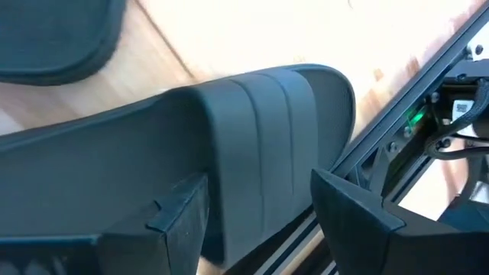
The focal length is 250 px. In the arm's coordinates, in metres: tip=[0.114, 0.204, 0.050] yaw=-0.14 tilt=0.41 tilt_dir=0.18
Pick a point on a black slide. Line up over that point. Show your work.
Black slide: at (243, 129)
Going straight down, the gripper lands at: (255, 168)
Error right in the picture ≈ -0.007 m
Error up in the picture ≈ 0.020 m
Picture right, in the arm's axes = (cos(yaw), sin(yaw)) = (cos(-0.14), sin(-0.14)) = (0.990, -0.140)
Picture up, in the arm's axes = (-sin(yaw), cos(yaw)) = (0.140, 0.990)
Move = error right × picture right + error up × picture up = -0.007 × (0.990, -0.140) + 0.020 × (0.140, 0.990) = (-0.004, 0.021) m
Target = tip + move = (0.114, 0.204) + (-0.004, 0.021) = (0.110, 0.225) m
Distance to move = √((-0.004)² + 0.021²) = 0.021 m
Lined up to begin with (within 0.02 m)? 0.021 ≥ 0.02, so no
